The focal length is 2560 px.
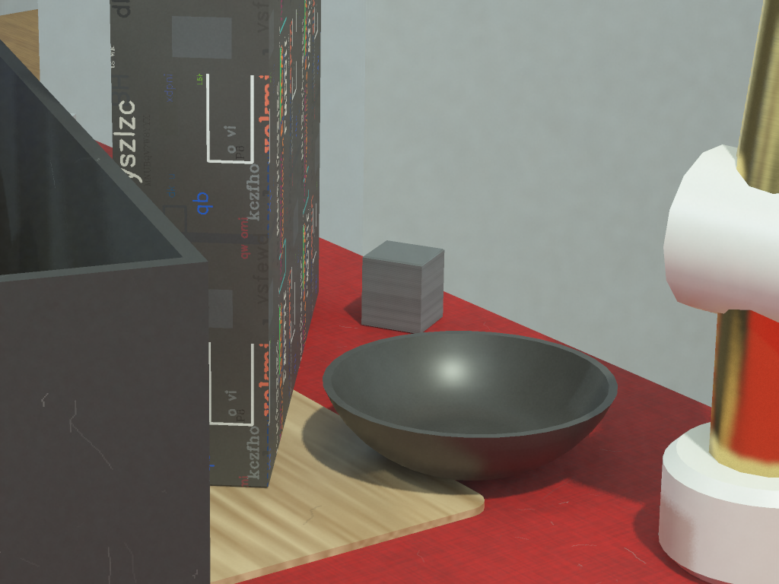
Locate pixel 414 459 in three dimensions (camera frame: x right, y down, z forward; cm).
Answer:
(0.8, 5.6, 84.8)

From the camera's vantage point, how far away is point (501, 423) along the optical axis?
904mm

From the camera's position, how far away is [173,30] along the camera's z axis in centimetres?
80.7

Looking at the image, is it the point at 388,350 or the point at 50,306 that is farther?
the point at 388,350

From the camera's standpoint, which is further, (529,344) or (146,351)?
(529,344)

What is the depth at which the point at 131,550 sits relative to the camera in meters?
0.724

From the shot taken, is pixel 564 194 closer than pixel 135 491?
No

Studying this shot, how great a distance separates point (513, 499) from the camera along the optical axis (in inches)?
33.81

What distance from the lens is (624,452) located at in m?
0.898

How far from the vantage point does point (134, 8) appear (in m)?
0.805

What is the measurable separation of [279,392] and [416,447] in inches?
2.64

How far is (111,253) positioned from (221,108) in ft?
0.206

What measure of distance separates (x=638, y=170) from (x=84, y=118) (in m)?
0.680

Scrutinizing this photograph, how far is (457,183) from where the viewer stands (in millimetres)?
2723

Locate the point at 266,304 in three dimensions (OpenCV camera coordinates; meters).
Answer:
(-0.040, 0.004, 0.835)

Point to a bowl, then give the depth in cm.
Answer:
(469, 401), 91.6 cm

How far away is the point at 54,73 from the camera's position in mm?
3116

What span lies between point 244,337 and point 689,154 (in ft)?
6.996
